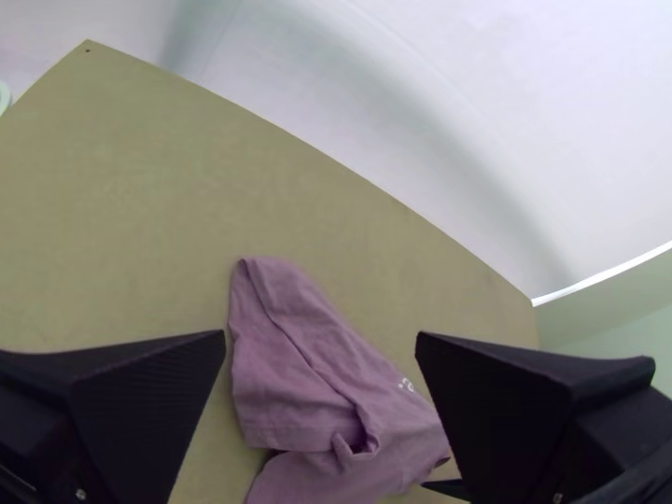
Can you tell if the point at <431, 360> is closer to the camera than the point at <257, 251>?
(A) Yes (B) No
(A)
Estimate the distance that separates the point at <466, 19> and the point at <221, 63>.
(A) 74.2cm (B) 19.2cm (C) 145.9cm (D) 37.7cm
(D)
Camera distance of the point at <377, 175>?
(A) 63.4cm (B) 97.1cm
(A)
